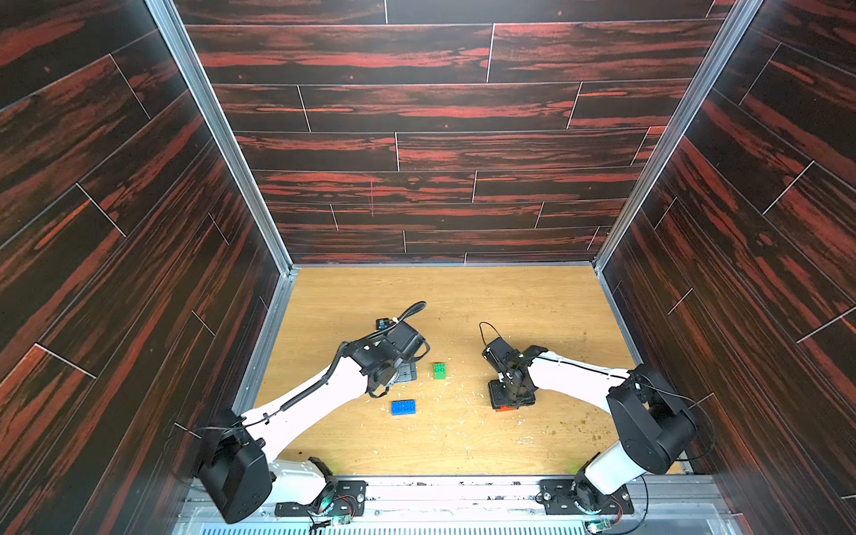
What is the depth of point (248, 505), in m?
0.427
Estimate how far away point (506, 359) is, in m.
0.729
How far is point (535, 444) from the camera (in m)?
0.834
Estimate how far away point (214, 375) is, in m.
0.860
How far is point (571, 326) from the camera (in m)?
1.056
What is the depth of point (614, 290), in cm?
117.4
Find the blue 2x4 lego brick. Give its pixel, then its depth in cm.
(405, 407), 86.9 cm
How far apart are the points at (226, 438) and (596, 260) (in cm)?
124.9
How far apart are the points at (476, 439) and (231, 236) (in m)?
0.875
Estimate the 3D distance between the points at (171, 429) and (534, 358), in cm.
79.0
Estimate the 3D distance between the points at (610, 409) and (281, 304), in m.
1.036
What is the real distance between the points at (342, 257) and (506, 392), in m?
0.781
